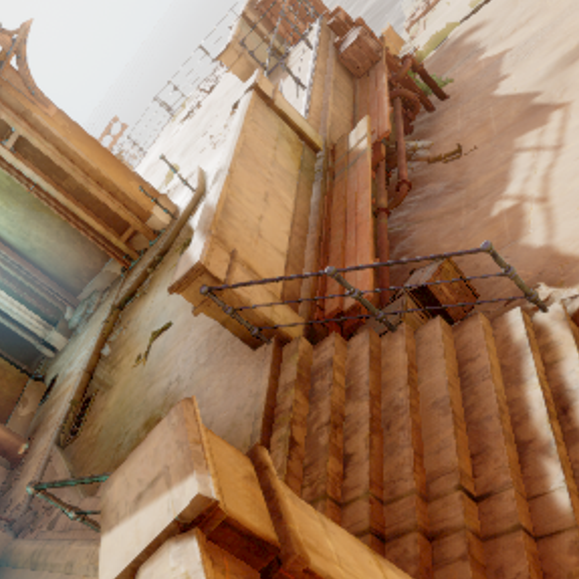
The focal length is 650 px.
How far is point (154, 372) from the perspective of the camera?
9232 millimetres

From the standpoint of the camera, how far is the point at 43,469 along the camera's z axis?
32.1ft

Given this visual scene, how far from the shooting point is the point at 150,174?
2295cm

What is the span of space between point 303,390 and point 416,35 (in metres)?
24.9

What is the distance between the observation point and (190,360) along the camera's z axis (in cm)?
843

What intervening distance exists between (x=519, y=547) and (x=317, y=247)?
5025mm

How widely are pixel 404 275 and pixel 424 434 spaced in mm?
4202

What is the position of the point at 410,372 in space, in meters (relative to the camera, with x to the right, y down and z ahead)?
(1.09, 0.81, 6.17)

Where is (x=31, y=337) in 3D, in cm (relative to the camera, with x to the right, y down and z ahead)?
(-615, 116, 1469)

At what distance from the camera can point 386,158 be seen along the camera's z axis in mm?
13256

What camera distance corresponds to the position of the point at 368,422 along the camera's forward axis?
18.7 feet

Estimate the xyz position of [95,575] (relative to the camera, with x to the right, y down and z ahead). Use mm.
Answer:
(-1572, 2336, 4791)

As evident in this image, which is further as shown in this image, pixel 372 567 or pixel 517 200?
pixel 517 200

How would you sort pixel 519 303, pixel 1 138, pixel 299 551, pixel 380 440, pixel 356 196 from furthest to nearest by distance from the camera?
pixel 1 138 → pixel 356 196 → pixel 519 303 → pixel 380 440 → pixel 299 551

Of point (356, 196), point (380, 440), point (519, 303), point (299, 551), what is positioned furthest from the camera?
point (356, 196)

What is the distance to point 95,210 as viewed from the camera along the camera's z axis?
46.0 ft

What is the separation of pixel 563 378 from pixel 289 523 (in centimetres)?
416

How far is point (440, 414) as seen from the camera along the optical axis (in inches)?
222

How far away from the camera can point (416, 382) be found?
615 centimetres

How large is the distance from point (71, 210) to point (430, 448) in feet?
34.8

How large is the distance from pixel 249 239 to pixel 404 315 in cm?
201

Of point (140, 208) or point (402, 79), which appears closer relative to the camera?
point (140, 208)

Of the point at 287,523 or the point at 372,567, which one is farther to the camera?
the point at 372,567
